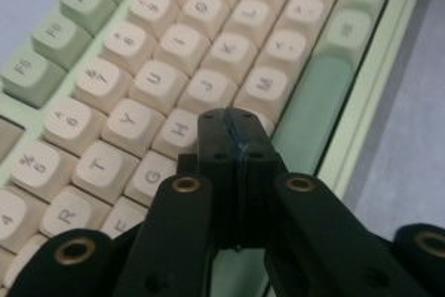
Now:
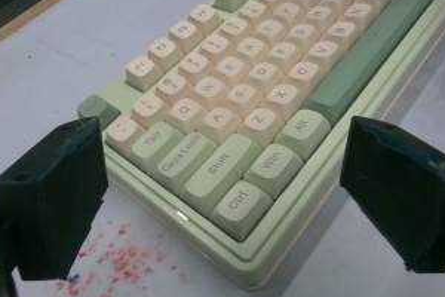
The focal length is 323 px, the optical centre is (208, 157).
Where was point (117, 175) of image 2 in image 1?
out of view
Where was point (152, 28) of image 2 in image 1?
out of view
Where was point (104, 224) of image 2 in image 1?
out of view
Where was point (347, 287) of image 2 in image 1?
out of view
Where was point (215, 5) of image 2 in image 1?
[7, 90]
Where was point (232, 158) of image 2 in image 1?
out of view
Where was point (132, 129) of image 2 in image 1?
out of view
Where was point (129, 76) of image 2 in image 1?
out of view
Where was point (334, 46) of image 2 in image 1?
hidden
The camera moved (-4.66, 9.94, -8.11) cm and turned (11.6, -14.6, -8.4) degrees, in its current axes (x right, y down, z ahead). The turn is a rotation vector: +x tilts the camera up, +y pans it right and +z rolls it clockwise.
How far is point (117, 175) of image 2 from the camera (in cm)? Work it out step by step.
In image 1: out of view, so can't triangulate
Estimated depth ≈ 16.4 cm
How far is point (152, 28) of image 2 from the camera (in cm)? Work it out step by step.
In image 1: out of view, so can't triangulate
Estimated depth ≈ 29.2 cm
